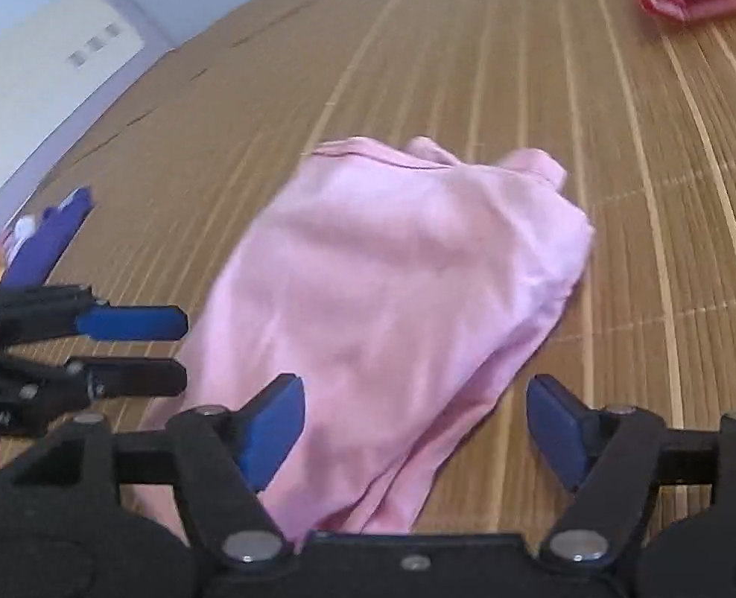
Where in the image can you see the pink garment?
(403, 303)

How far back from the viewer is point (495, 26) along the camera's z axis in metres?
0.34

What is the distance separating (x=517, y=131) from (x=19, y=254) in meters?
0.69

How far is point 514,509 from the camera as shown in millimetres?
139

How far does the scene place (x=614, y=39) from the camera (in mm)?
249

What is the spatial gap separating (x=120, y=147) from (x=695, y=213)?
100.1cm

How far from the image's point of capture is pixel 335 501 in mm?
164

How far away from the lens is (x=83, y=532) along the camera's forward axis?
0.06 meters

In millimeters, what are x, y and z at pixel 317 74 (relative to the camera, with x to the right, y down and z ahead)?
(-50, -211, 495)

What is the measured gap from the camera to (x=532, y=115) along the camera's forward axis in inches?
9.75

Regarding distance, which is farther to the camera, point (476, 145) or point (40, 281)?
point (40, 281)

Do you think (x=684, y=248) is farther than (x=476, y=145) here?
No

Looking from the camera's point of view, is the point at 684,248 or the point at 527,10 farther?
the point at 527,10

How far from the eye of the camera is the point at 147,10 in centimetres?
190.3

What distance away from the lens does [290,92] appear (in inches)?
19.90

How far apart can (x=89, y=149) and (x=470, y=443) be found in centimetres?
143.4

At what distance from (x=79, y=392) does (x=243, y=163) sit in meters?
0.31

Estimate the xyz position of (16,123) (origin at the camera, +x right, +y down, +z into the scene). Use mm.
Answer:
(-1186, -552, 1513)
